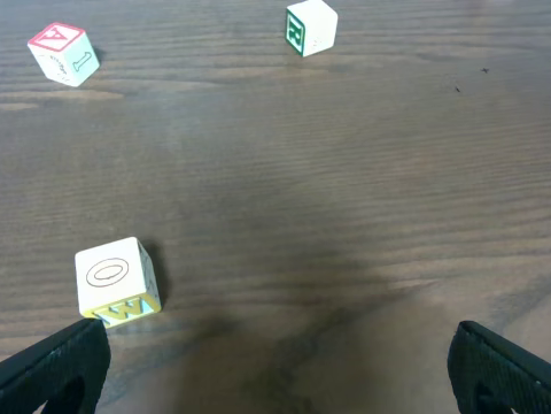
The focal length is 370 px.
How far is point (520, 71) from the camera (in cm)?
30.3
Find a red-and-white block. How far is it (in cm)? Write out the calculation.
Position in the image: (60, 46)
Opposite edges: (42, 68), (88, 40)
Apparent size = sqrt((88 - 42)^2 + (68 - 40)^2) = 54 px
Real size ≈ 4.0 cm
Distance = focal length * real size / apparent size = 370 * 4.0 / 54 = 27.4 cm
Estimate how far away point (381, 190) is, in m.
0.237
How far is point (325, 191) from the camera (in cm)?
23.5
